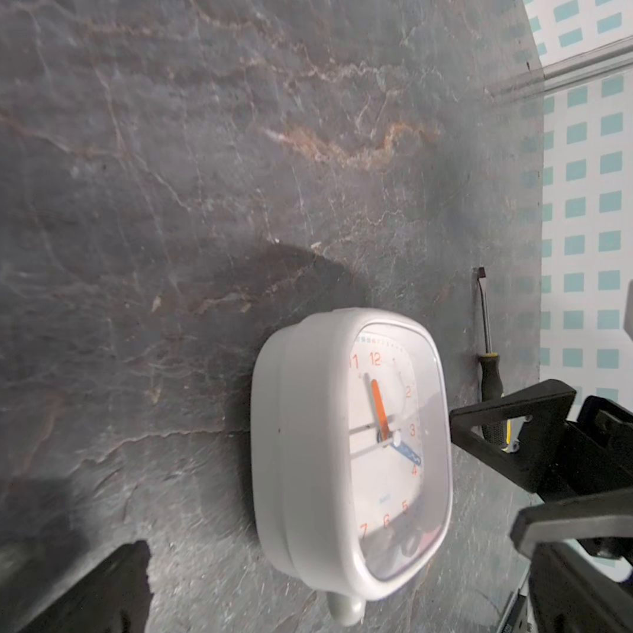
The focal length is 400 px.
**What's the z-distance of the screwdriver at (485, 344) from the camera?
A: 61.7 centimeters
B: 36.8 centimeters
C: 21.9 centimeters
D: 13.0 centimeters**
B

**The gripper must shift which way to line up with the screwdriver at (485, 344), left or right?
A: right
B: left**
A

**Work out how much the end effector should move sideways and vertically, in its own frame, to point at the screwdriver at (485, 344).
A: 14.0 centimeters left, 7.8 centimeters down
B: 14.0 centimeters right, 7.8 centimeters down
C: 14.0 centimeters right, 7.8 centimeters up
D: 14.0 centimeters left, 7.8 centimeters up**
B

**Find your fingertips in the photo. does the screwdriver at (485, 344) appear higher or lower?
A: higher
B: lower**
A

